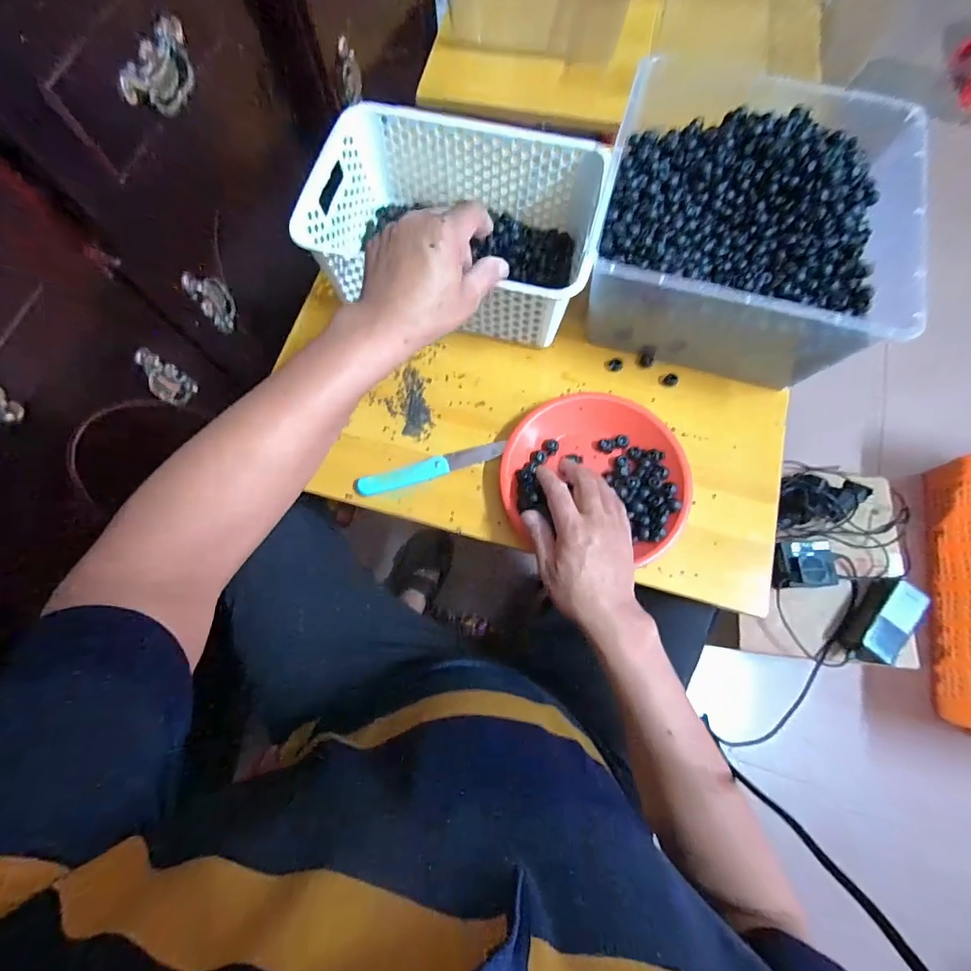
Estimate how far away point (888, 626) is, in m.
0.66
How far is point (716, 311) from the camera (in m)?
0.43
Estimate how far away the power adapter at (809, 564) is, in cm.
70.0
